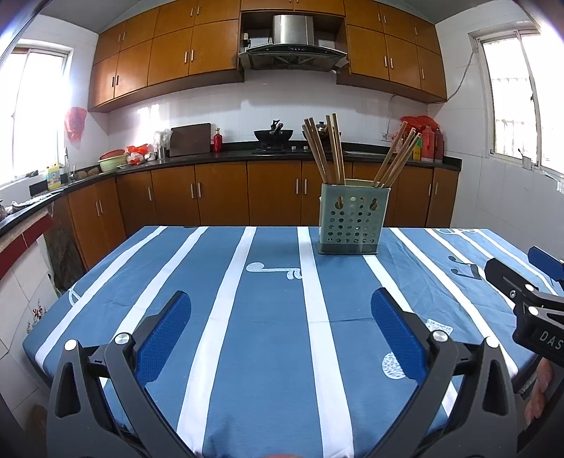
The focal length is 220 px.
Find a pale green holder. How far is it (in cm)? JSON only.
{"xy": [353, 207], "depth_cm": 39.1}
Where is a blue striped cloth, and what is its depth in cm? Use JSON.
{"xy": [281, 361], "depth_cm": 20.5}
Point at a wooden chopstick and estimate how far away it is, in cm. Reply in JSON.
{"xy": [306, 128], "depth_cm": 31.6}
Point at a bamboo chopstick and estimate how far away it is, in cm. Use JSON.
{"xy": [394, 174], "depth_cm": 35.3}
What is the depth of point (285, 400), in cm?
16.0
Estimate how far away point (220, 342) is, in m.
0.23
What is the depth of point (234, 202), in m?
1.53
